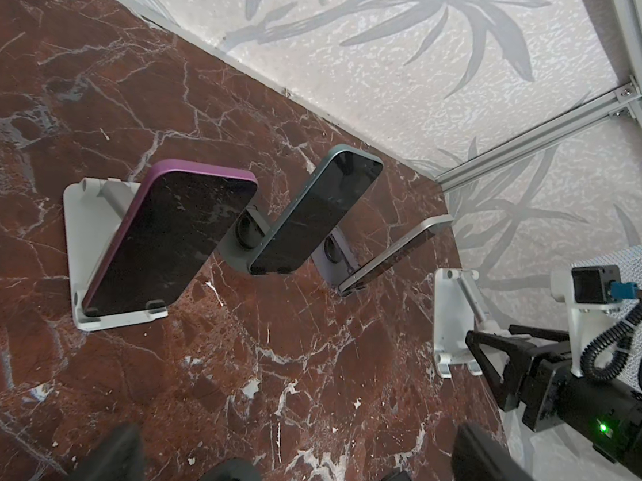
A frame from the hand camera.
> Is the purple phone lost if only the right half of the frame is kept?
yes
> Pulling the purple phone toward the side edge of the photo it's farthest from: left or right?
right
